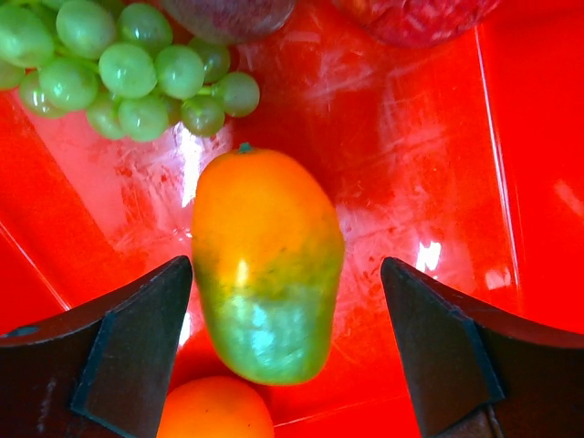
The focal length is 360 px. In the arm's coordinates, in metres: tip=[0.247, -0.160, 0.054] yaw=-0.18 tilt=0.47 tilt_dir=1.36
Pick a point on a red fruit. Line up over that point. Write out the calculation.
Red fruit: pixel (220, 22)
Going straight down, the gripper lands at: (288, 268)
Error right in the picture ≈ -0.023 m
Error up in the picture ≈ 0.090 m
Picture right, in the arm's axes = (cos(yaw), sin(yaw)) = (cos(-0.18), sin(-0.18)) = (0.984, -0.179)
Picture up, in the arm's axes = (-sin(yaw), cos(yaw)) = (0.179, 0.984)
Move = error right × picture right + error up × picture up = -0.023 × (0.984, -0.179) + 0.090 × (0.179, 0.984) = (-0.007, 0.093) m
Goal = tip + move = (0.247, -0.160) + (-0.007, 0.093) = (0.240, -0.067) m
Distance to move = √((-0.007)² + 0.093²) = 0.093 m
Lined up before the move (within 0.02 m)? 0.093 ≥ 0.02, so no
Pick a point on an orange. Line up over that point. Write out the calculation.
Orange: pixel (217, 406)
Going straight down, the gripper lands at: (288, 268)
Error right in the picture ≈ -0.039 m
Error up in the picture ≈ -0.097 m
Picture right, in the arm's axes = (cos(yaw), sin(yaw)) = (cos(-0.18), sin(-0.18)) = (0.984, -0.179)
Picture up, in the arm's axes = (-sin(yaw), cos(yaw)) = (0.179, 0.984)
Move = error right × picture right + error up × picture up = -0.039 × (0.984, -0.179) + (-0.097) × (0.179, 0.984) = (-0.056, -0.088) m
Goal = tip + move = (0.247, -0.160) + (-0.056, -0.088) = (0.191, -0.248) m
Distance to move = √((-0.056)² + (-0.088)²) = 0.104 m
Lined up before the move (within 0.02 m)? 0.104 ≥ 0.02, so no
